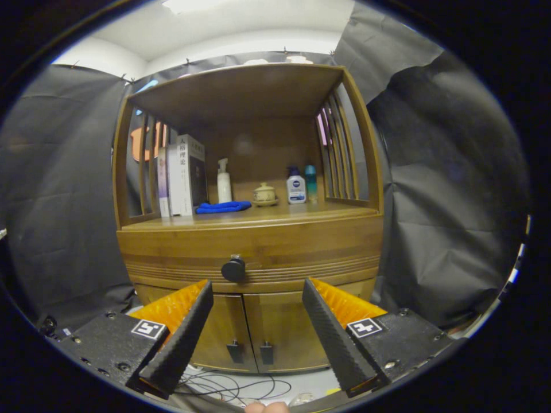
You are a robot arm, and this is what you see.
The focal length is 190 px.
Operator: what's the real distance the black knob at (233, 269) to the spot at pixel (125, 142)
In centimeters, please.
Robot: 42.3
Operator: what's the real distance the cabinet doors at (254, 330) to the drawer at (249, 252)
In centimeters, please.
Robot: 22.1
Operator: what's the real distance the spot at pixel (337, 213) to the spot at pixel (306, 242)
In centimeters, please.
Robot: 8.6
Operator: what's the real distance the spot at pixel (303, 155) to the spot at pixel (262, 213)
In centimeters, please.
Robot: 34.6
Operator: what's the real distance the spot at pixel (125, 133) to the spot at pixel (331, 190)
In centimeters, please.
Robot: 63.2
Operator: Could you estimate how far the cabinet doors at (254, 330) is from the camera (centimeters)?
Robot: 31.4
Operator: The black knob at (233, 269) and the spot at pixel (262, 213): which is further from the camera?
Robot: spot at pixel (262, 213)
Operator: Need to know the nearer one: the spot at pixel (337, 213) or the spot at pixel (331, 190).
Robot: spot at pixel (337, 213)
